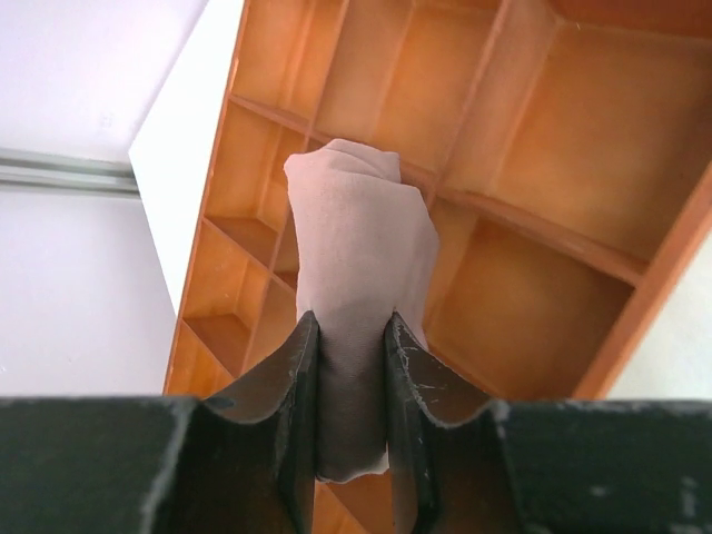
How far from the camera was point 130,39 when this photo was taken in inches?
14.94

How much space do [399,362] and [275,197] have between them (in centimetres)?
24.2

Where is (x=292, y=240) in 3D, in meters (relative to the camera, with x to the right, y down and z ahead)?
(-0.039, -0.017, 0.253)

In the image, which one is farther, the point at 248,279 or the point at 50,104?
the point at 50,104

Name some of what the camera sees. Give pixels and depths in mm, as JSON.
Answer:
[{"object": "orange tray", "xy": [534, 302], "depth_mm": 199}, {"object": "rolled pale pink-beige underwear", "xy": [356, 238], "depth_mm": 127}]

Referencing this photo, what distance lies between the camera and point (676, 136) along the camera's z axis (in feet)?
0.527

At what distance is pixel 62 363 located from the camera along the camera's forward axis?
0.395 metres

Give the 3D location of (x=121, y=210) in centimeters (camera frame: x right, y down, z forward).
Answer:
(-28.1, -7.1, 51.0)

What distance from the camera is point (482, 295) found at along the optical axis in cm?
21.5

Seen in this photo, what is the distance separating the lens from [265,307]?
26.5 centimetres

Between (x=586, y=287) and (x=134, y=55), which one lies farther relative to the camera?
(x=134, y=55)

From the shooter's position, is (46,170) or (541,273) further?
(46,170)

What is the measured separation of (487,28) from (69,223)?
1.496ft

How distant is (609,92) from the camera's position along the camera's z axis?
17.4cm

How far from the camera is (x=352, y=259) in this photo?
0.411 feet

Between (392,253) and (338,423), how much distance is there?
0.051m

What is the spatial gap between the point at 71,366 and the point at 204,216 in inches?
8.88

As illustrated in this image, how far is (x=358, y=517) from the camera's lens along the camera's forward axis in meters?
0.230
